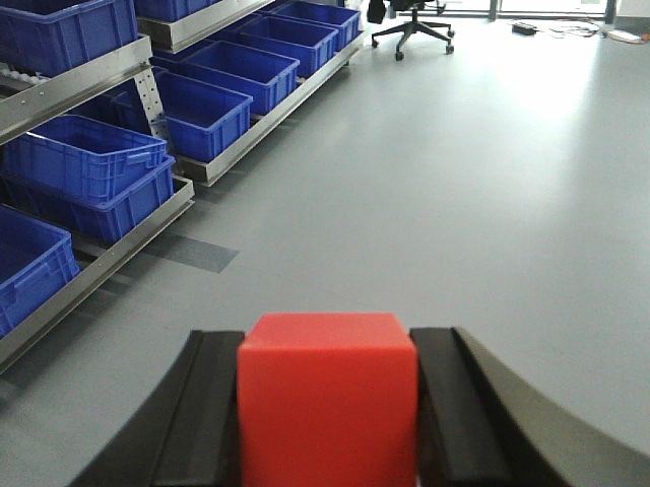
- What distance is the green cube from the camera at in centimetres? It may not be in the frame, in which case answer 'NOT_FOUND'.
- NOT_FOUND
